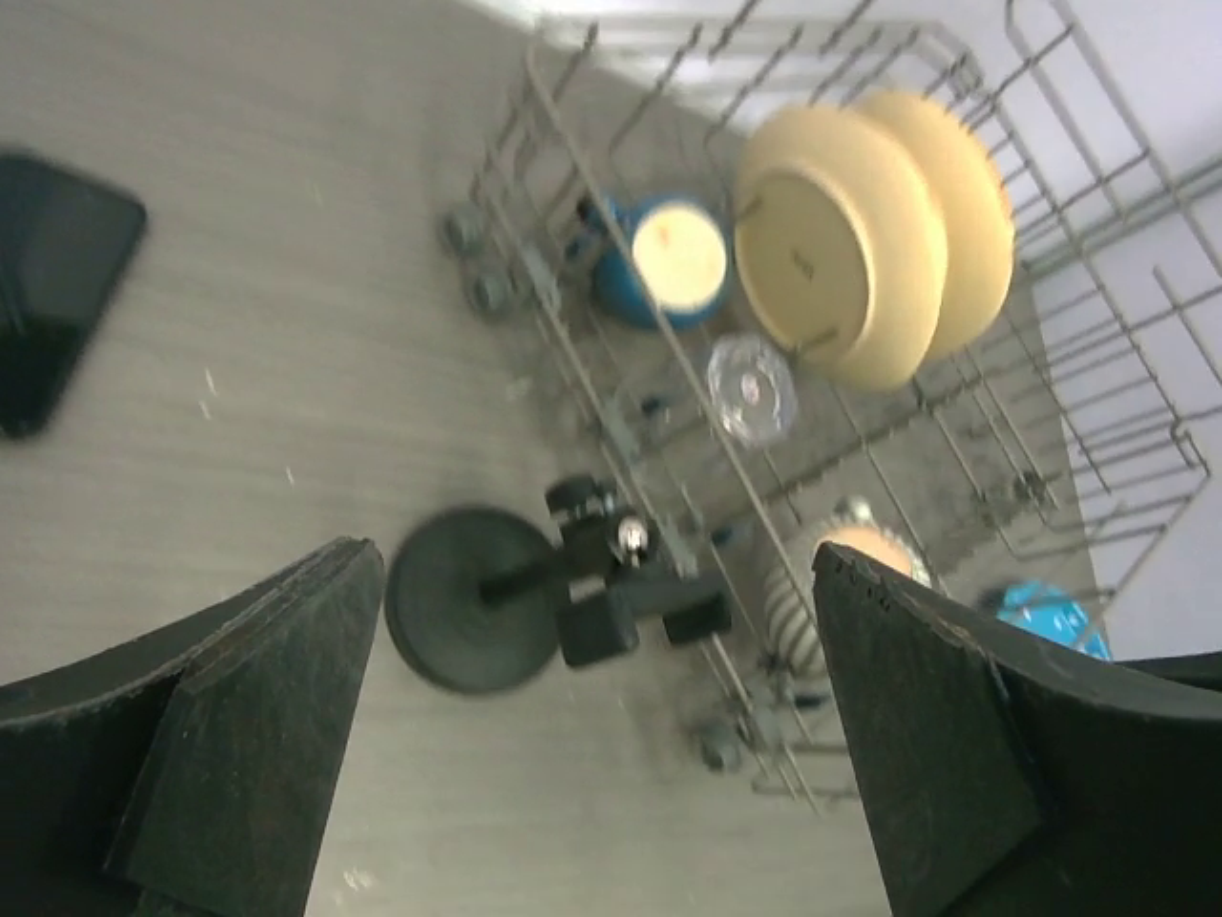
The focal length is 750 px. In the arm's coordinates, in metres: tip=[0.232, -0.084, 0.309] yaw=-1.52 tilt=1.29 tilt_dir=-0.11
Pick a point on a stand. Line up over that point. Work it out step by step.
Stand: at (472, 616)
Going straight down, the gripper lands at: (321, 680)
Error right in the picture ≈ 0.073 m
Error up in the picture ≈ 0.037 m
Picture right, in the arm's axes = (cos(yaw), sin(yaw)) = (cos(-1.52), sin(-1.52)) = (0.051, -0.999)
Picture up, in the arm's axes = (-sin(yaw), cos(yaw)) = (0.999, 0.051)
Move = error right · picture right + error up · picture up = 0.073 · (0.051, -0.999) + 0.037 · (0.999, 0.051) = (0.041, -0.071) m
Goal = tip + move = (0.232, -0.084) + (0.041, -0.071) = (0.273, -0.155) m
Length of the move = √(0.041² + (-0.071)²) = 0.082 m
Lined up already (within 0.02 m)? 0.082 ≥ 0.02, so no
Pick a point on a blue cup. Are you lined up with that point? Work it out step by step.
Blue cup: at (659, 258)
Going straight down, the gripper lands at: (321, 680)
Error right in the picture ≈ 0.140 m
Error up in the picture ≈ 0.239 m
Picture right, in the arm's axes = (cos(yaw), sin(yaw)) = (cos(-1.52), sin(-1.52)) = (0.051, -0.999)
Picture up, in the arm's axes = (-sin(yaw), cos(yaw)) = (0.999, 0.051)
Move = error right · picture right + error up · picture up = 0.140 · (0.051, -0.999) + 0.239 · (0.999, 0.051) = (0.246, -0.128) m
Goal = tip + move = (0.232, -0.084) + (0.246, -0.128) = (0.478, -0.212) m
Length of the move = √(0.246² + (-0.128)²) = 0.277 m
Lined up (within 0.02 m)? 0.277 ≥ 0.02, so no
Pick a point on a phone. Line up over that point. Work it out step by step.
Phone: at (52, 285)
Going straight down, the gripper lands at: (321, 680)
Error right in the picture ≈ -0.158 m
Error up in the picture ≈ 0.183 m
Picture right, in the arm's axes = (cos(yaw), sin(yaw)) = (cos(-1.52), sin(-1.52)) = (0.051, -0.999)
Picture up, in the arm's axes = (-sin(yaw), cos(yaw)) = (0.999, 0.051)
Move = error right · picture right + error up · picture up = -0.158 · (0.051, -0.999) + 0.183 · (0.999, 0.051) = (0.175, 0.167) m
Goal = tip + move = (0.232, -0.084) + (0.175, 0.167) = (0.407, 0.083) m
Length of the move = √(0.175² + 0.167²) = 0.242 m
Lined up already (within 0.02 m)? 0.242 ≥ 0.02, so no
